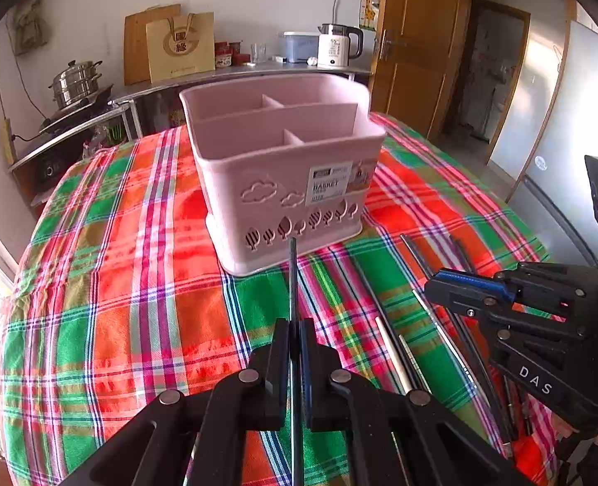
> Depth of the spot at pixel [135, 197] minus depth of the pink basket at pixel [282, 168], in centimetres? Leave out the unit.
12.0
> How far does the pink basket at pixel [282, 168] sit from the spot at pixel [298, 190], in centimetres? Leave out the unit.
2.6
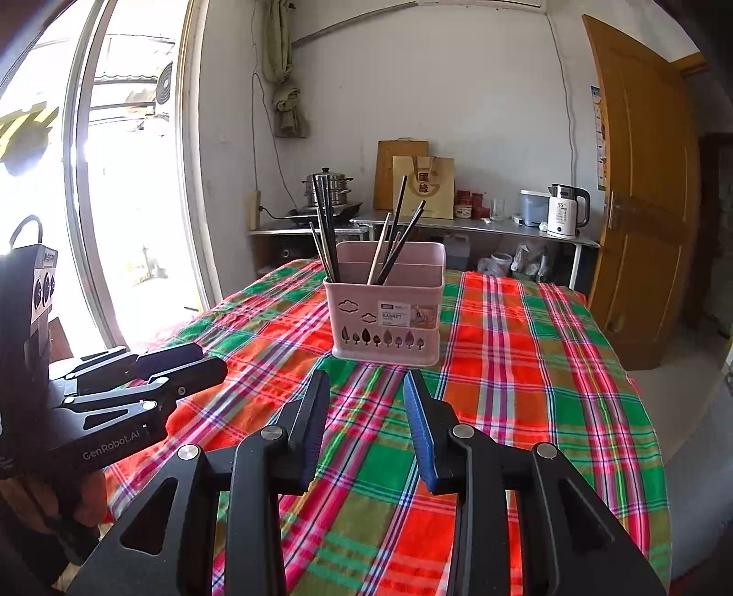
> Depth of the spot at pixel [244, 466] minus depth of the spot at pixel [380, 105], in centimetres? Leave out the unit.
-135.1
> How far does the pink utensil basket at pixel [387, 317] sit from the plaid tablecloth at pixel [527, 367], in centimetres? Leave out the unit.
20.5
